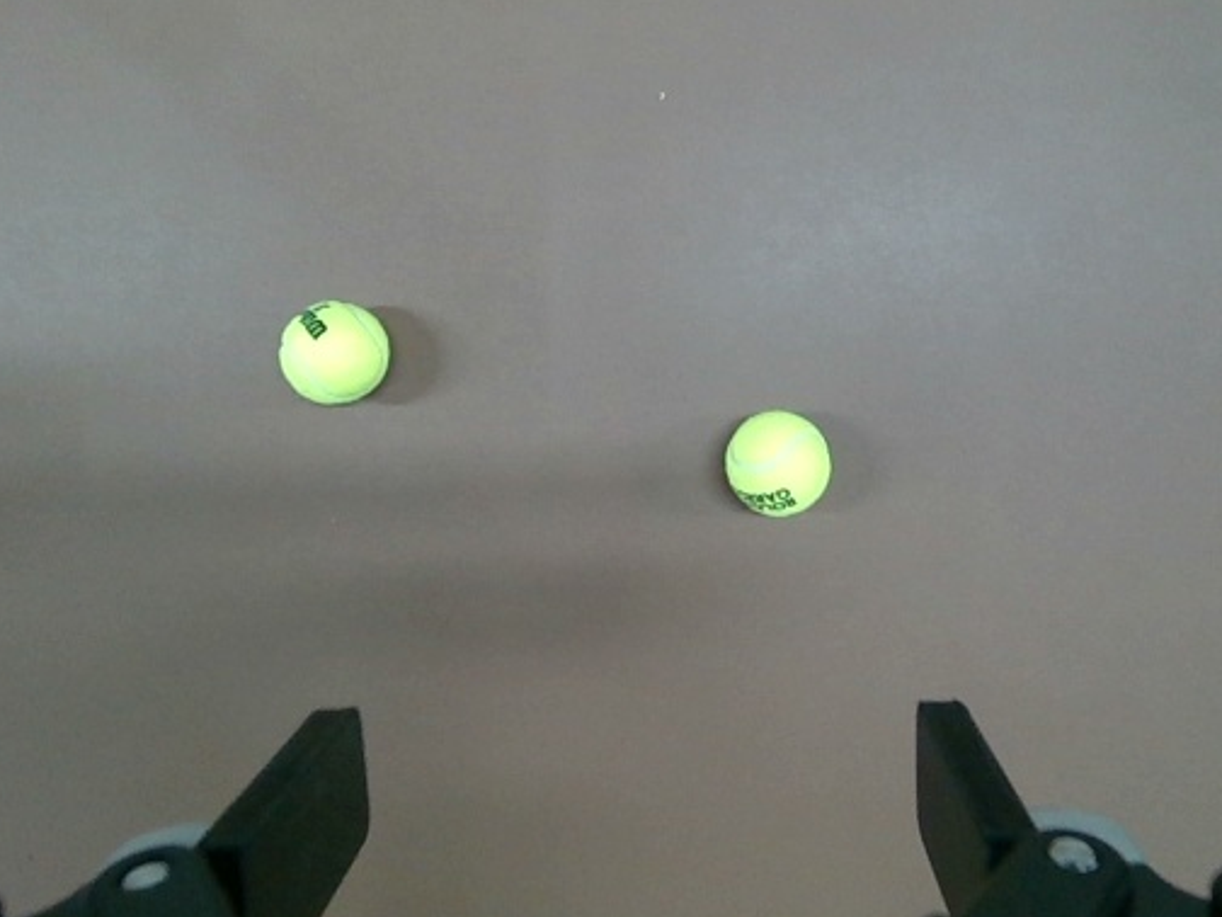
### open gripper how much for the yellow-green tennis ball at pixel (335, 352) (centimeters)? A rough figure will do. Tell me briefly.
It measures about 7 centimetres.

